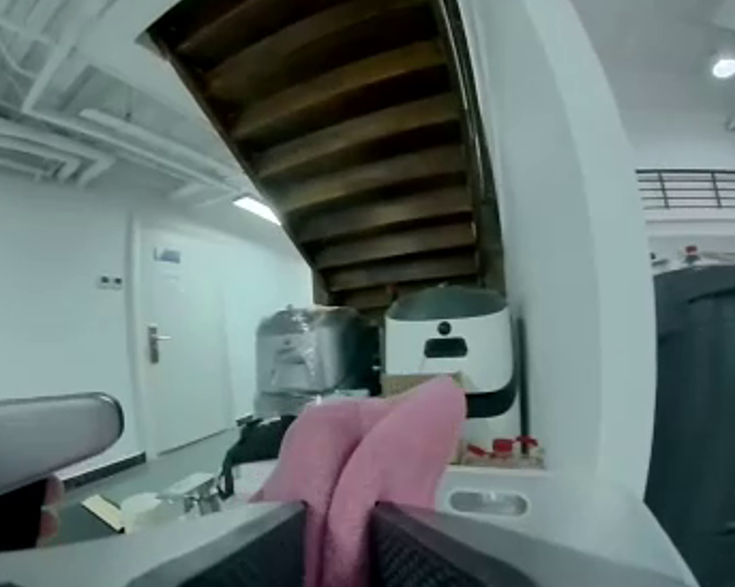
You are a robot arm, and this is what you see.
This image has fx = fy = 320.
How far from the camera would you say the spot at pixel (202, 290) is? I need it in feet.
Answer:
9.8
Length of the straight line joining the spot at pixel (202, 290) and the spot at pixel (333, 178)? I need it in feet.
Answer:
6.2
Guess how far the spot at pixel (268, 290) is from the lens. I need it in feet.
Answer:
13.1
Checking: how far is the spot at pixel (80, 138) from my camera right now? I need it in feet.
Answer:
5.1
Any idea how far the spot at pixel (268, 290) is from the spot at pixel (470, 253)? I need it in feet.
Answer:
8.6
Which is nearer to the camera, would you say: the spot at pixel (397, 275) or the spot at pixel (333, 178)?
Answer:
spot at pixel (333, 178)
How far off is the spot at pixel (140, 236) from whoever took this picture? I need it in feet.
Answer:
7.9
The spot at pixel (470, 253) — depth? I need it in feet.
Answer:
7.5
